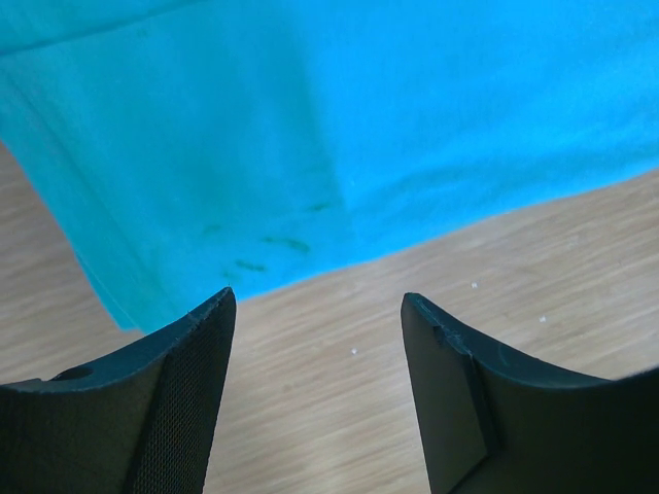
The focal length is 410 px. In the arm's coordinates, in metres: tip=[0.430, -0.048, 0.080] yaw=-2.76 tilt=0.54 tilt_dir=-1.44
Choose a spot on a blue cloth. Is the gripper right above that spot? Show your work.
Blue cloth: at (254, 146)
Going straight down, the gripper lands at: (304, 242)
Gap right in the image: about -0.022 m
Gap up in the image: about 0.049 m
Image right, in the arm's axes = (cos(yaw), sin(yaw)) = (cos(-2.76), sin(-2.76)) = (-0.928, -0.372)
Image up, in the arm's axes = (-sin(yaw), cos(yaw)) = (0.372, -0.928)
Move = gap right * image right + gap up * image up = -0.022 * (-0.928, -0.372) + 0.049 * (0.372, -0.928) = (0.039, -0.037) m
Goal = tip + move = (0.430, -0.048) + (0.039, -0.037) = (0.469, -0.085) m
Distance to move = sqrt(0.039^2 + (-0.037)^2) = 0.054 m
Lined up (within 0.02 m)? 0.054 >= 0.02, so no
